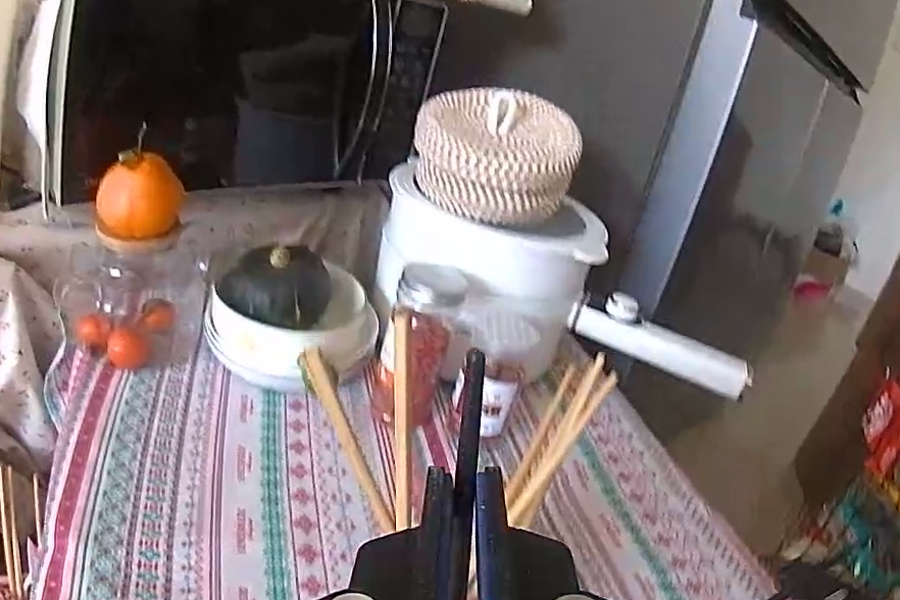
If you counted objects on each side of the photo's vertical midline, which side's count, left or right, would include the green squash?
Left
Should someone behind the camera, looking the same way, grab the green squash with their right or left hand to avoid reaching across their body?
Left
